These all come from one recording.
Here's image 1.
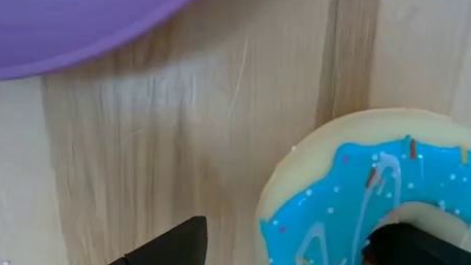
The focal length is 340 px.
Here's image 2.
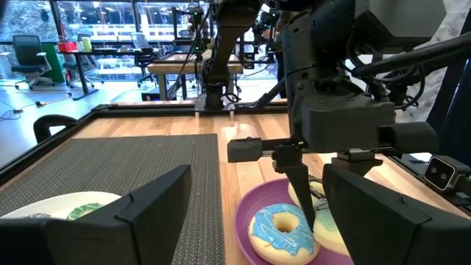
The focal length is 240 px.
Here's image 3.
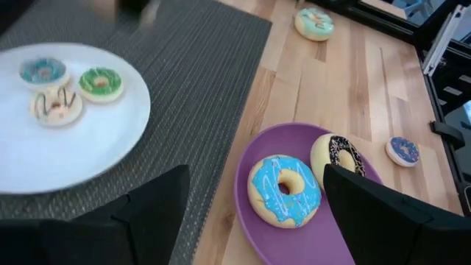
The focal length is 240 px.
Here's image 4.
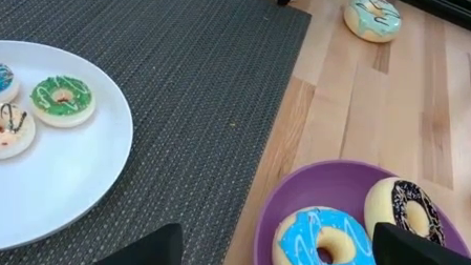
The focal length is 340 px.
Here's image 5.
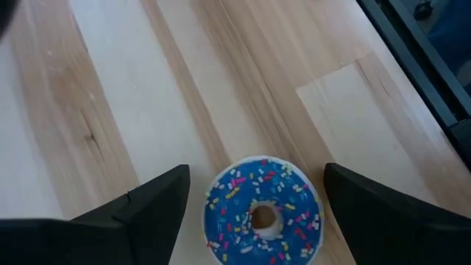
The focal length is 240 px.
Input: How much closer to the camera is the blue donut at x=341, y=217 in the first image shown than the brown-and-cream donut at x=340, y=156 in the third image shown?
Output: 197 mm
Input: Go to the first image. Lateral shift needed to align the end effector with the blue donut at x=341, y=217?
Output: right: 10 mm
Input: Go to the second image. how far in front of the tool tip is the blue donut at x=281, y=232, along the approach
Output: about 132 mm
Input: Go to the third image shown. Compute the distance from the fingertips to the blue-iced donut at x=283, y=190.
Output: about 174 mm
